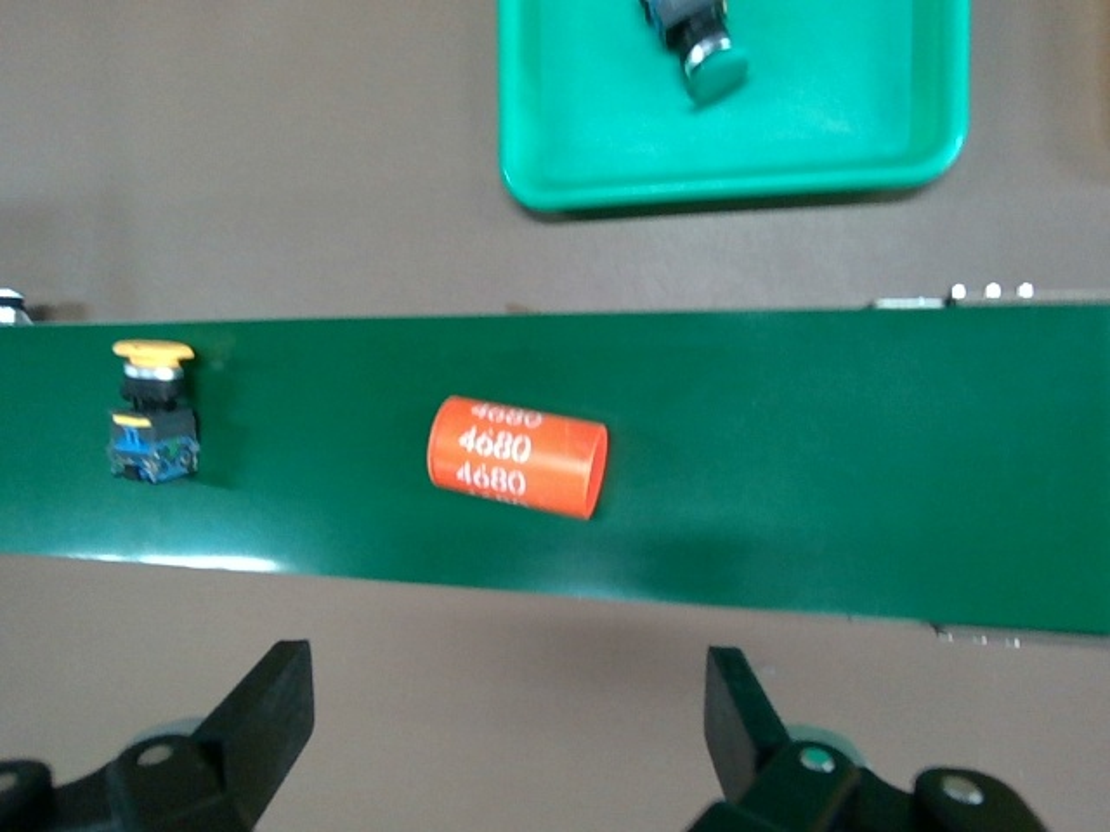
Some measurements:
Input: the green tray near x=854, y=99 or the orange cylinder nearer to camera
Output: orange cylinder
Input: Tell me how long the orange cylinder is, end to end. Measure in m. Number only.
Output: 0.085
